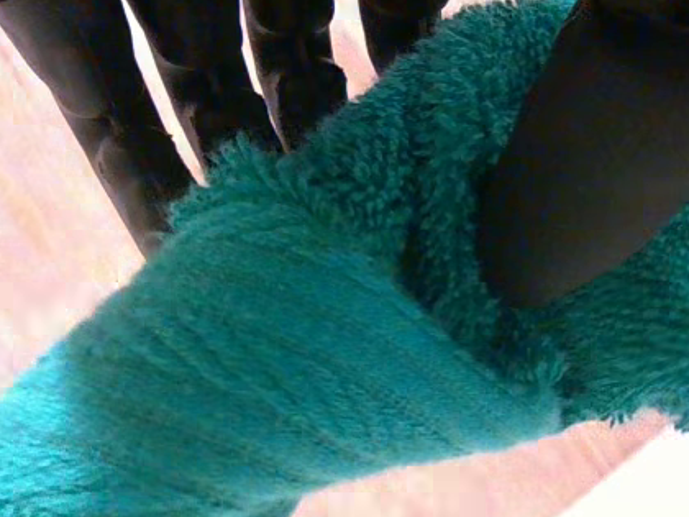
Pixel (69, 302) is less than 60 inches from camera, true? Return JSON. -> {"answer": true}
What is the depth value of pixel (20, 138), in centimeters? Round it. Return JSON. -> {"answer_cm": 68}
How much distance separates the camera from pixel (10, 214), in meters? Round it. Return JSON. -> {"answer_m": 0.67}
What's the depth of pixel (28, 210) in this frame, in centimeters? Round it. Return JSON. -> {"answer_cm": 67}
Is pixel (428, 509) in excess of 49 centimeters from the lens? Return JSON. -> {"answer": true}
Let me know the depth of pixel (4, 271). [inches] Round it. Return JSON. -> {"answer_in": 26}
